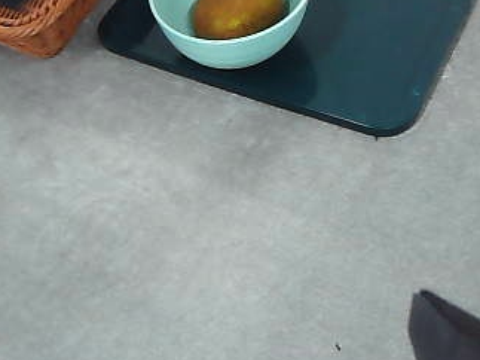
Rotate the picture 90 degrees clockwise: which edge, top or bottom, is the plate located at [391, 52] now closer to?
Bottom

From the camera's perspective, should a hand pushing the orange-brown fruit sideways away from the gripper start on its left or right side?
Left

